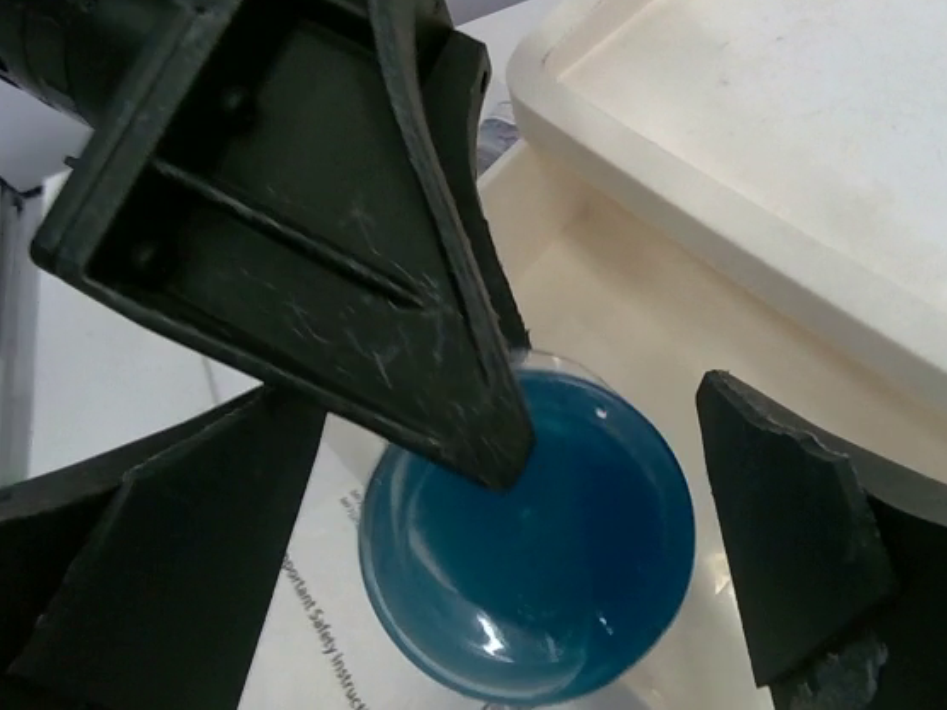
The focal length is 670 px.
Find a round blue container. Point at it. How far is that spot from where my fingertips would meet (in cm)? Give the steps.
Where the fingertips would meet: pixel (510, 385), depth ≈ 14.9 cm
Round blue container: pixel (528, 595), depth ≈ 12.0 cm
Ahead = object depth - fingertip depth = 12.0 - 14.9 = -2.9 cm
Right of the fingertips ≈ 0.5 cm
Down from the fingertips ≈ 3.5 cm
Straight-line distance = sqrt(ahead^2 + right^2 + down^2) = sqrt((-2.9)^2 + 0.5^2 + 3.5^2) = 4.6 cm
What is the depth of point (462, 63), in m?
0.201
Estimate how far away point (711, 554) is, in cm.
25.7
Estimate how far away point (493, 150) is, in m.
0.505
